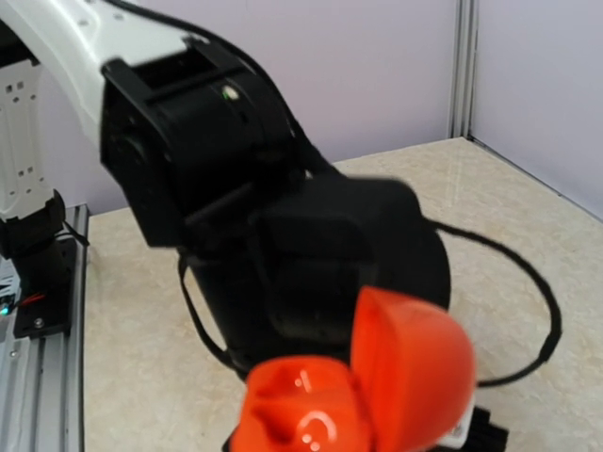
Pixel (355,149) appears at a camera distance of 91.2 cm.
The distance from the camera to pixel (28,192) is 48.3 cm.
Of pixel (124,312) and pixel (173,108), nearest the camera position is pixel (173,108).
The segment joining pixel (28,192) and pixel (77,80) has a length of 32.8 cm.
The camera sees pixel (119,152) at a depth of 19.9 cm.
Looking through the camera, pixel (77,80) is about 21.6 cm away.
Pixel (355,149) and pixel (173,108) are 74.6 cm apart.
